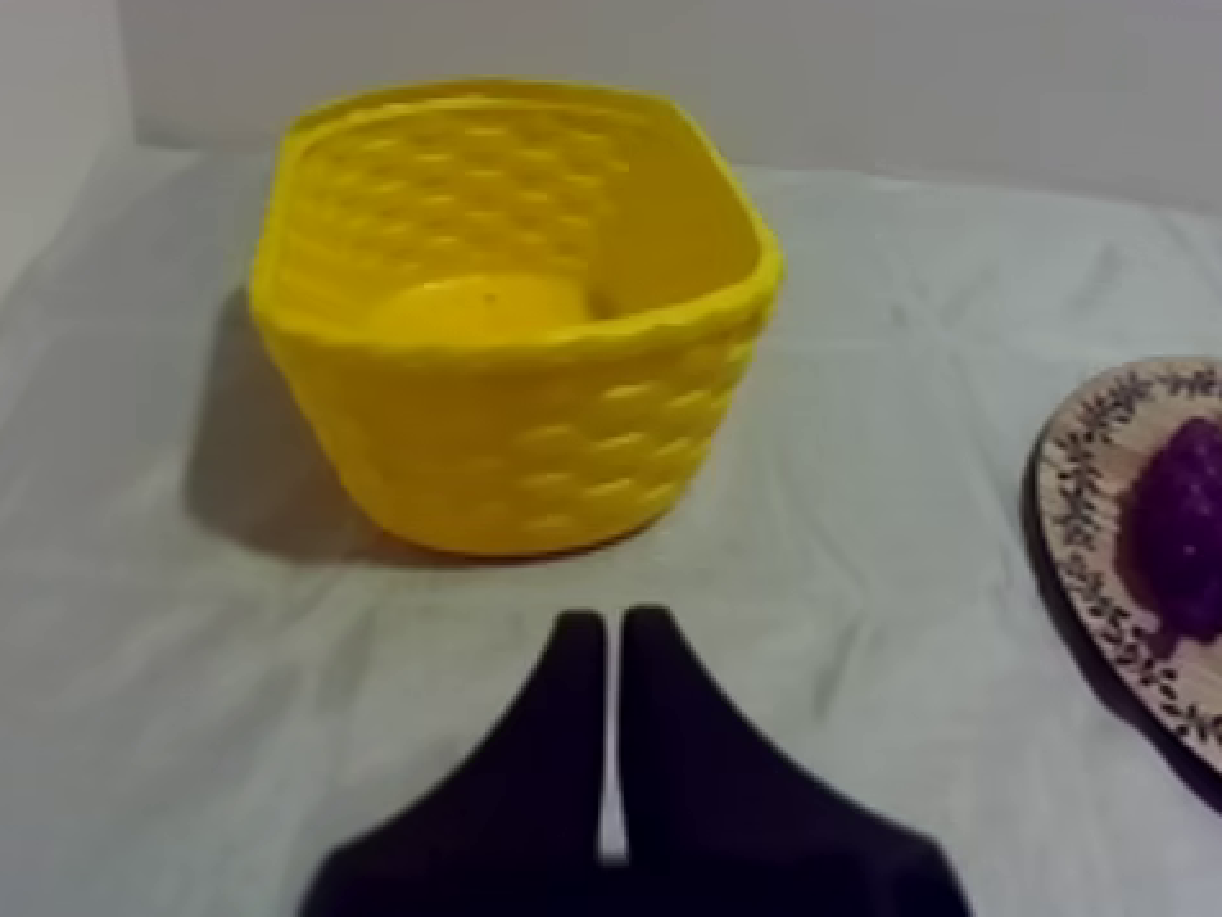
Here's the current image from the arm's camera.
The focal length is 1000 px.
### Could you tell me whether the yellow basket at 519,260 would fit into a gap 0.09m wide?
nope

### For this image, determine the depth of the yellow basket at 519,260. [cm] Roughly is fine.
54cm

